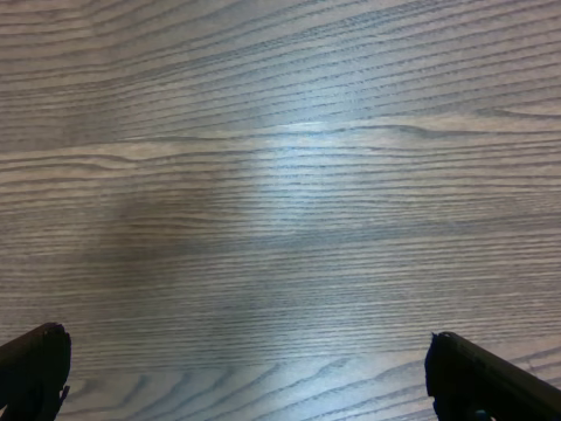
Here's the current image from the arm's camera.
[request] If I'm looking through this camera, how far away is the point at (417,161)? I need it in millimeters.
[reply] It's roughly 263mm from the lens.
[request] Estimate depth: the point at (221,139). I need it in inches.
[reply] It's 9.8in away.
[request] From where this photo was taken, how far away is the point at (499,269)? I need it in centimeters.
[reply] Estimated at 27.6cm.
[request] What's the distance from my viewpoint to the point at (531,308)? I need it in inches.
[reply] Its depth is about 11.1in.
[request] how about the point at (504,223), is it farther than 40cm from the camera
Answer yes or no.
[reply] no
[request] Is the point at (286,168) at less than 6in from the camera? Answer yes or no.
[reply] no
